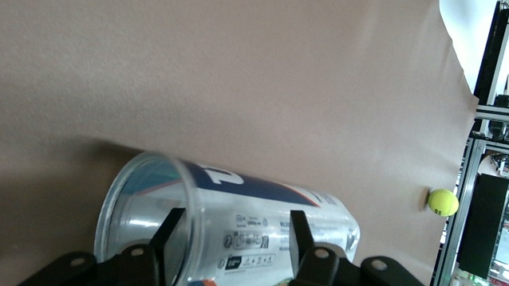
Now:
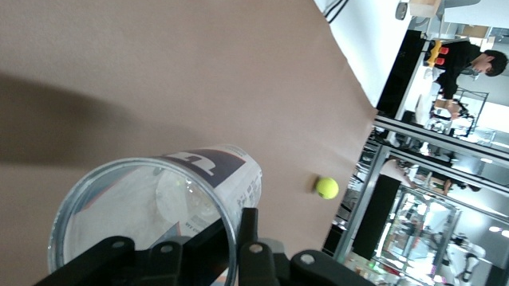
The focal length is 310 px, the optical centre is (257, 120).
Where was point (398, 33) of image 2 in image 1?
[491, 3]
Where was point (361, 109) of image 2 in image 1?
[464, 101]
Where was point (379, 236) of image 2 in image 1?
[492, 248]
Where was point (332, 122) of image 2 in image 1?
[439, 121]
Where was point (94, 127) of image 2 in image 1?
hidden
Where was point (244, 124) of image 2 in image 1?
[364, 141]
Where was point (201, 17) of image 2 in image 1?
[315, 1]
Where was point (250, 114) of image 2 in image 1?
[369, 126]
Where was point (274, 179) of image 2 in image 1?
[392, 204]
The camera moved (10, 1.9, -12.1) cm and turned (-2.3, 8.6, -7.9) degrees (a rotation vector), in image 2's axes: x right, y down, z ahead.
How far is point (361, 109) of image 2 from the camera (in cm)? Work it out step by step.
Same point in image 1: (464, 101)
Lens distortion: small
Without the rotation = (464, 101) rotated by (2.3, -8.6, 7.9) degrees = (404, 114)
Parallax in x = 404 - 361 = 43 px
Pixels from centre = 404 - 257 = 147 px
Depth = (focal length · move right - pixels from centre · move ahead) / parallax = (310 · 10 - 147 · (-12.1)) / 43 = (3100 - (-1778.7)) / 43 = 4878.7 / 43 = 113.5 cm
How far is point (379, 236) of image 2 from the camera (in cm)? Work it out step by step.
Same point in image 1: (492, 248)
Lens distortion: small
Without the rotation = (492, 248) rotated by (2.3, -8.6, 7.9) degrees = (407, 248)
Parallax in x = 407 - 379 = 28 px
Pixels from centre = 407 - 257 = 150 px
Depth = (focal length · move right - pixels from centre · move ahead) / parallax = (310 · 10 - 150 · (-12.1)) / 28 = (3100 - (-1815)) / 28 = 4915 / 28 = 175.5 cm
